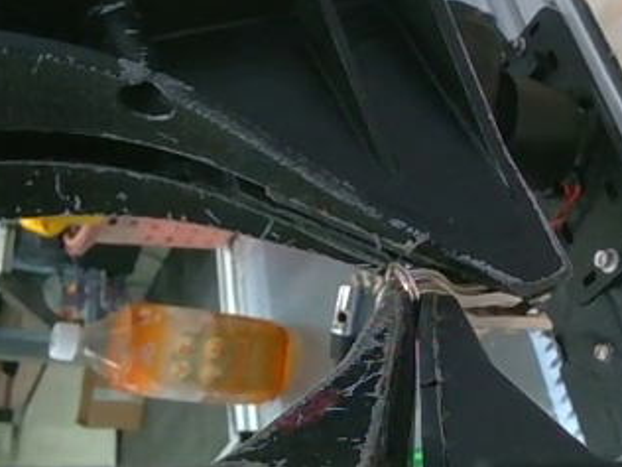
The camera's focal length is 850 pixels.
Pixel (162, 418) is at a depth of 384.4 centimeters.
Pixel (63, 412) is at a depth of 401.1 centimeters.
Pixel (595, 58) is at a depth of 49.8 centimeters.
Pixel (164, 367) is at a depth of 75.2 centimeters.
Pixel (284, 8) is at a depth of 17.3 centimeters.
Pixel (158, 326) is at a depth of 75.5 centimeters.
